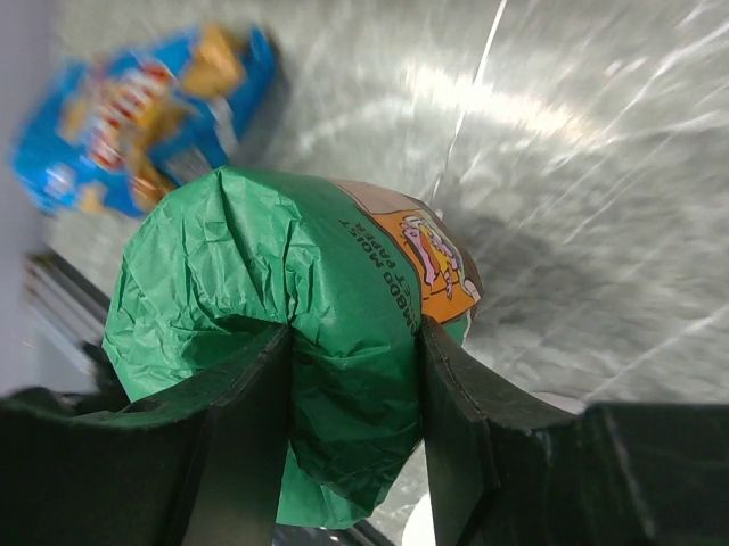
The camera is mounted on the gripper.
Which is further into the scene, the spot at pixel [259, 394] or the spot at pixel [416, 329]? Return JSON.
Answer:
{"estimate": "spot at pixel [416, 329]"}
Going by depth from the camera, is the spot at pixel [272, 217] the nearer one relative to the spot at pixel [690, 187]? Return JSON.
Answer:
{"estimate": true}
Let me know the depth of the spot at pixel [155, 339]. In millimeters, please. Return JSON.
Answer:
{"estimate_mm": 139}
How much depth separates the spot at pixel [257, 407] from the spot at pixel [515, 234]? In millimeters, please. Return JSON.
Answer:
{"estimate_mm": 177}
